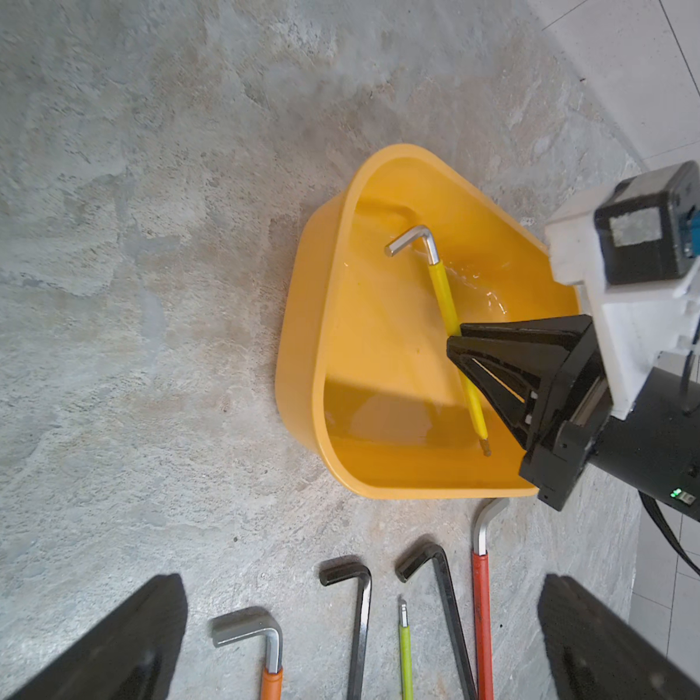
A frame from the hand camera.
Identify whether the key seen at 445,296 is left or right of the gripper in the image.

right

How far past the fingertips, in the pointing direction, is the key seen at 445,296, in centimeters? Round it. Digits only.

20

